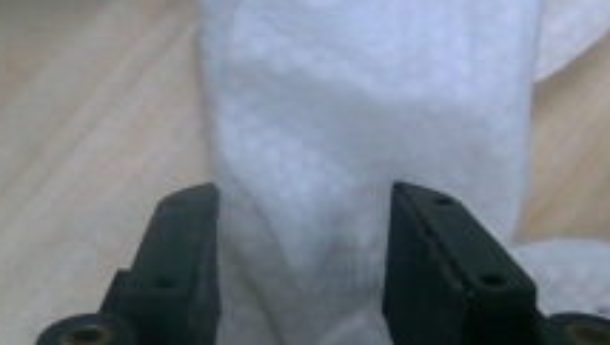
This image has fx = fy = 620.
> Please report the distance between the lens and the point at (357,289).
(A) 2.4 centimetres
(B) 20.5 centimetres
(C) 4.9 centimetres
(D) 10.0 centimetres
(D) 10.0 centimetres
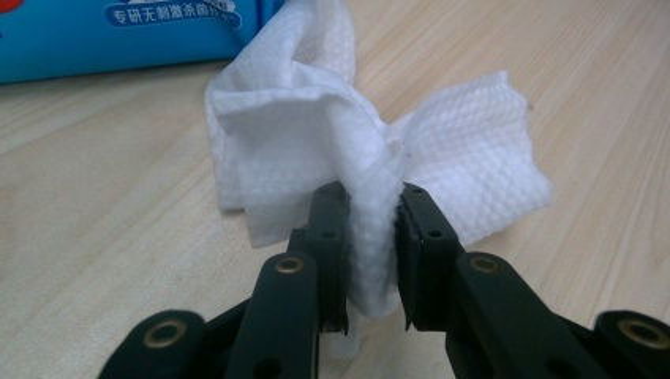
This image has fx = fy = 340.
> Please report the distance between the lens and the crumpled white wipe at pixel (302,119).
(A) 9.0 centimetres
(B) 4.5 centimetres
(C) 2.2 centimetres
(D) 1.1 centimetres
(A) 9.0 centimetres
